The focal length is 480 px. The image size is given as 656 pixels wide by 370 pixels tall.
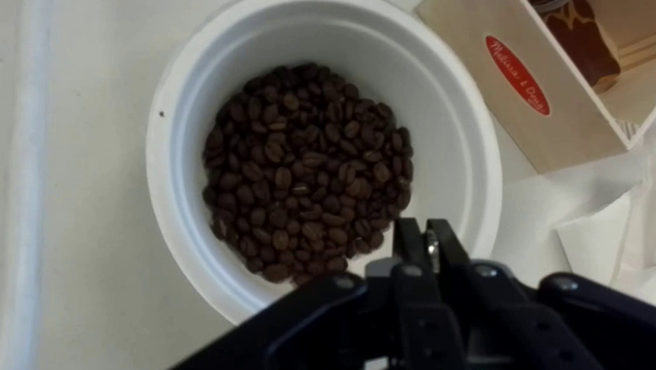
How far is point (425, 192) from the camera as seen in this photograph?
24.9cm

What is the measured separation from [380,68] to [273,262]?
10.7 centimetres

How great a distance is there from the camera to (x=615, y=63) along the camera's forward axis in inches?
12.93

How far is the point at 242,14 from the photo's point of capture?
0.625ft

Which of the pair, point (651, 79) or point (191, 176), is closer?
point (191, 176)

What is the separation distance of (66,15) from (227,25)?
8.8cm

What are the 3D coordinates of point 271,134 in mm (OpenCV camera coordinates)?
(-27, -24, 227)

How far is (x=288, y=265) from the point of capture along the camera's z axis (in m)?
0.225

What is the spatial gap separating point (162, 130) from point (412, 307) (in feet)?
0.373

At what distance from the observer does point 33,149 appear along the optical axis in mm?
136

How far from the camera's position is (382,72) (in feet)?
0.784

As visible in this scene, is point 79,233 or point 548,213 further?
point 548,213

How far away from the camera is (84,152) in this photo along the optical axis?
0.214 meters

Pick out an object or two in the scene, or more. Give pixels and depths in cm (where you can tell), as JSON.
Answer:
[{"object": "white cable", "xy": [27, 189]}, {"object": "larger white bowl", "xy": [184, 221], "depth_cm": 17.1}]

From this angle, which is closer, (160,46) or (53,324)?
(53,324)

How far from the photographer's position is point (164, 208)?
170 millimetres

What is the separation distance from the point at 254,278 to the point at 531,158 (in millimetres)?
190

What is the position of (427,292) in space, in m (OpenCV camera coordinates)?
(0.024, 0.026, 0.116)
